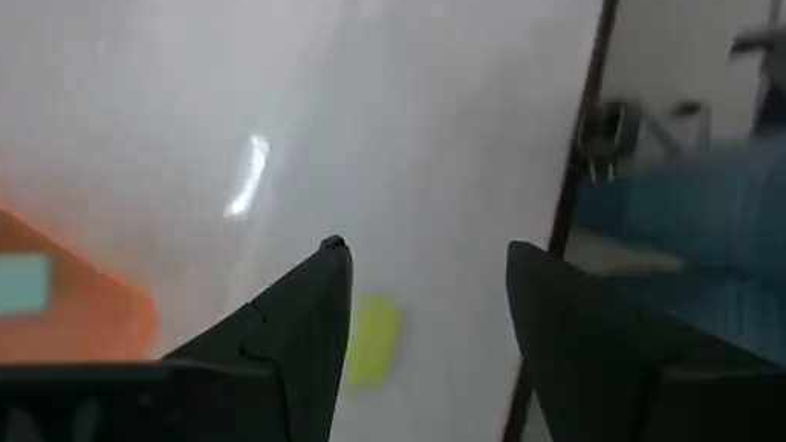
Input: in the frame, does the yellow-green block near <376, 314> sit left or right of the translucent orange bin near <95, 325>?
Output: right
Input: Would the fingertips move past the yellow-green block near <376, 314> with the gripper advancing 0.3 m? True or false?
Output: True.
